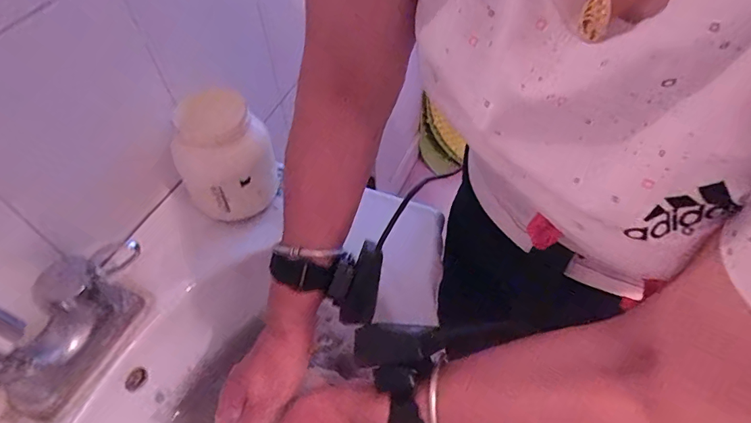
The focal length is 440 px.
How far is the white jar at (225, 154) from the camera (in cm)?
51.0
